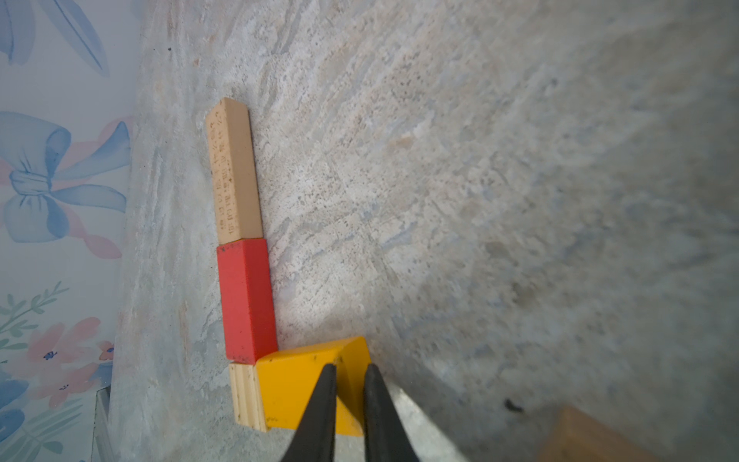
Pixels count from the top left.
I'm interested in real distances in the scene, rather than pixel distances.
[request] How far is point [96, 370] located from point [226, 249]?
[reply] About 49 centimeters.
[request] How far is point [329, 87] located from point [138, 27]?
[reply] About 37 centimeters.
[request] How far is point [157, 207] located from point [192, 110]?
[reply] About 11 centimeters.
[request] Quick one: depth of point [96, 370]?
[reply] About 42 centimeters.
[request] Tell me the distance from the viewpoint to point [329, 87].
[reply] About 12 centimeters.
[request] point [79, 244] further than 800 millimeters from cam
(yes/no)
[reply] No.
